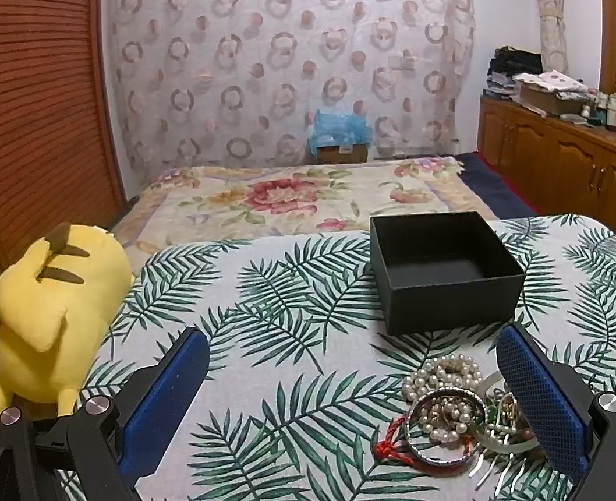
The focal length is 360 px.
> Is the spot at pixel [250, 355] at a shallower depth than the spot at pixel [573, 31]? (yes/no)
yes
> Give me the range from the camera to the spot at pixel [528, 482].
0.171 m
> From where the camera stands, is the spot at pixel [512, 116] or the spot at pixel [278, 307] closer?
the spot at pixel [278, 307]
> Hey, which is nearer the camera, the spot at pixel [232, 28] or the spot at pixel [560, 437]?
the spot at pixel [560, 437]
> Distance from the spot at pixel [573, 31] to the spot at pixel [512, 116]?
0.746 m
> So how far is the spot at pixel [232, 28] from the spot at pixel [560, 437]?
2.251 m
